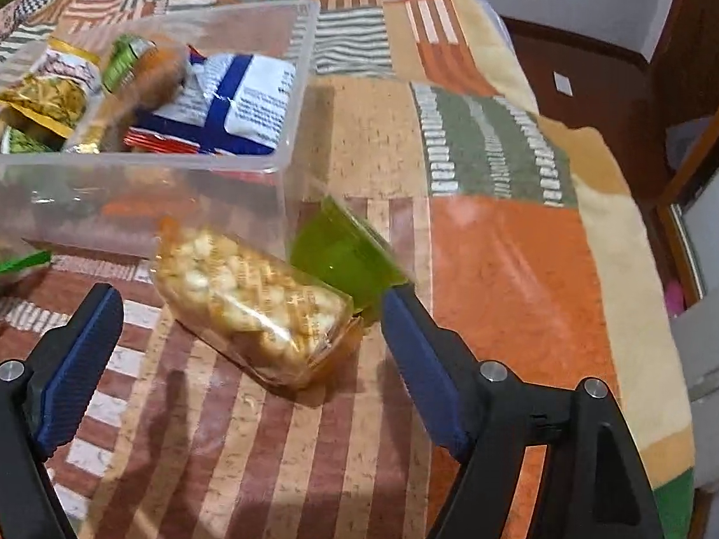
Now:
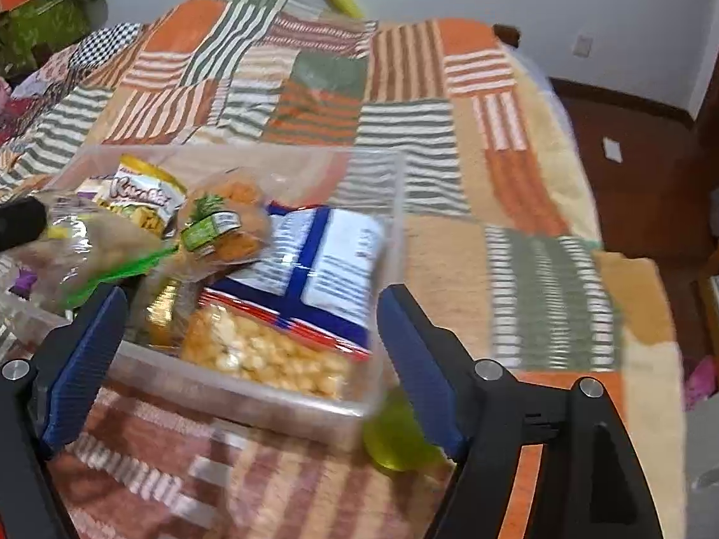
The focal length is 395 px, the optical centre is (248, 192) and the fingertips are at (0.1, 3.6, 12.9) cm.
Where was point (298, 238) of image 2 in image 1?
[218, 72]
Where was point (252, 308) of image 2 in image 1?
[175, 143]
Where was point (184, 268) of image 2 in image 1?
[108, 112]
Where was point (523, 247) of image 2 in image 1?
[453, 98]
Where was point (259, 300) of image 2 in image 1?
[182, 134]
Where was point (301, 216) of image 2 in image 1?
[221, 57]
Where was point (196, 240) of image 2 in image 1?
[116, 73]
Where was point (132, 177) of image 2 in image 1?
[59, 55]
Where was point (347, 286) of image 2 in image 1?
[267, 115]
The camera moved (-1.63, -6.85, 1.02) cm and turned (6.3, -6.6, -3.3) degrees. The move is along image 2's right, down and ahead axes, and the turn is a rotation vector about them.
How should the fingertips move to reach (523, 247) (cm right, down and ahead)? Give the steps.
In image 1: (453, 98)
Lens distortion: too large to triangulate
Depth by eye ~ 22.0 cm
Right of the camera ~ 18.7 cm
Down from the camera ~ 3.8 cm
Offset = (right, down, depth) - fingertips = (18.7, 3.8, 22.0) - (0.1, 3.6, 12.9) = (18.6, 0.2, 9.1) cm
Would the fingertips close on that exact spot? no
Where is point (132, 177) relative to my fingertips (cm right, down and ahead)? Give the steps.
In image 1: (59, 55)
Lens distortion: too large to triangulate
Depth by eye ~ 26.2 cm
Right of the camera ~ -8.0 cm
Down from the camera ~ -1.0 cm
Offset = (right, down, depth) - fingertips = (-8.0, -1.0, 26.2) - (0.1, 3.6, 12.9) = (-8.1, -4.6, 13.3) cm
Would the fingertips close on that exact spot? no
